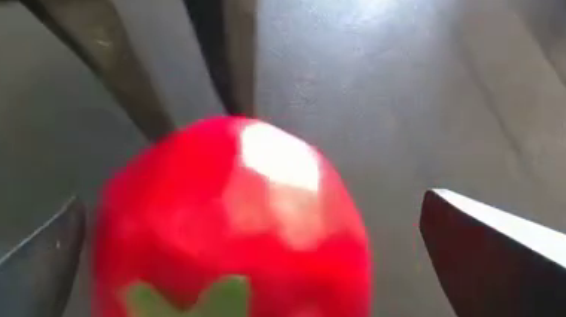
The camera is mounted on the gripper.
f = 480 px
range offset the spot at pixel x=167, y=97 behind the spot at pixel x=64, y=271 = 10.6 cm
the spot at pixel x=5, y=15 z distance from camera = 20.4 cm
nearer of the spot at pixel x=151, y=229 and the spot at pixel x=551, y=39 = The spot at pixel x=151, y=229
the spot at pixel x=268, y=67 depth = 21.7 cm
the spot at pixel x=151, y=229–the spot at pixel x=5, y=15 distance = 16.5 cm
